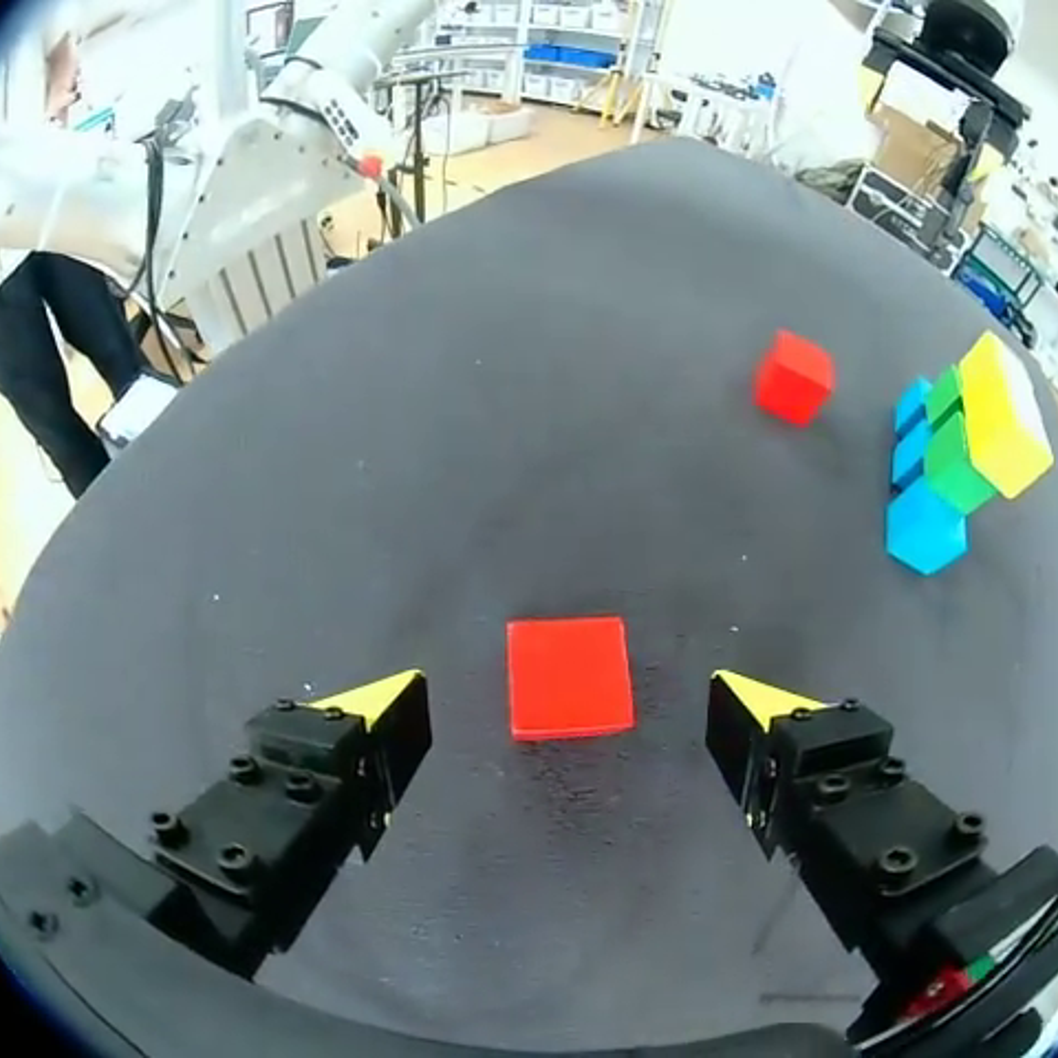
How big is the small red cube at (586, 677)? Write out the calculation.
Actual size: about 2.9 cm
Endpoints: (510, 681), (629, 675)
Size in pixels = sqrt((629 - 510)^2 + (681 - 675)^2) = 119 px
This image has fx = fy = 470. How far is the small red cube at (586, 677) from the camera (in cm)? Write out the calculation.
Depth = focal length * actual size / size in pixels = 470 * 2.9 / 119 = 11.5 cm
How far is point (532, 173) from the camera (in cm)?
214.2
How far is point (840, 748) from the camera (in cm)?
6.2
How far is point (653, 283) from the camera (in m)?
0.255
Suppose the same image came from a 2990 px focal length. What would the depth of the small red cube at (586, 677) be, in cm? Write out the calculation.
Depth = focal length * actual size / size in pixels = 2990 * 2.9 / 119 = 72.9 cm
